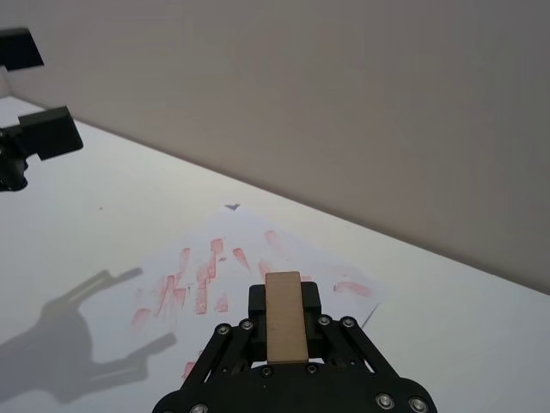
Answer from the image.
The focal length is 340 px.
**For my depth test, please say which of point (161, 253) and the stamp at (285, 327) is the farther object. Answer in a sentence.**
From the camera's viewpoint, the farther of point (161, 253) and the stamp at (285, 327) is point (161, 253).

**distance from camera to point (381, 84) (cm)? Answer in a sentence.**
The range from the camera to point (381, 84) is 33.9cm.

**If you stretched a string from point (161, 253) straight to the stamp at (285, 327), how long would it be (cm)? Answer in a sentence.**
The estimated distance from the stamp at (285, 327) to point (161, 253) is 24.8cm.

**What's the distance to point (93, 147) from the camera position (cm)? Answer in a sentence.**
The z-distance from the camera to point (93, 147) is 52.4cm.

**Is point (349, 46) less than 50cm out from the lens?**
Yes.

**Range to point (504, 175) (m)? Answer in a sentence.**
Along the camera's viewing axis, point (504, 175) is 0.322m out.

